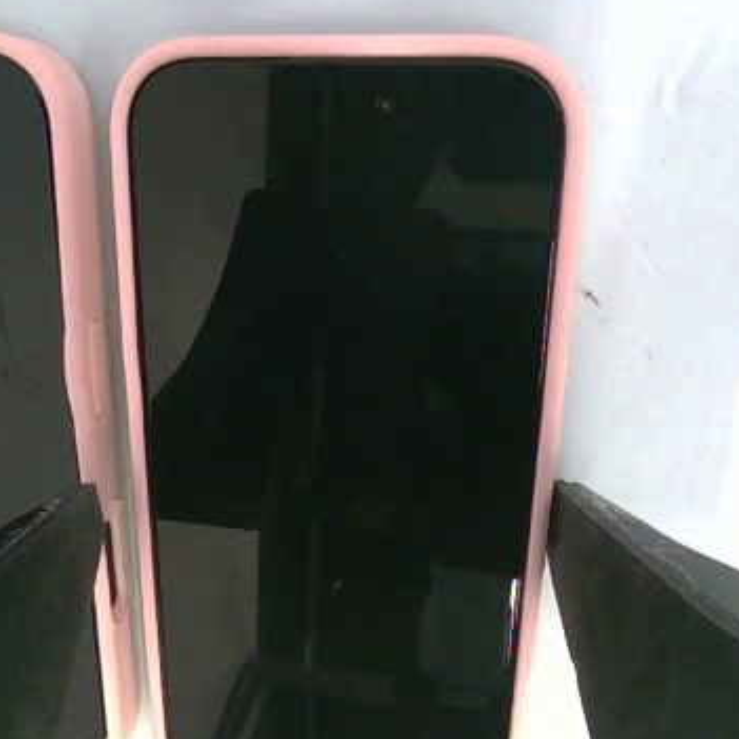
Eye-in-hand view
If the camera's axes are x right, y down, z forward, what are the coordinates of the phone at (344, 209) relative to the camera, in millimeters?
[1, -27, 126]
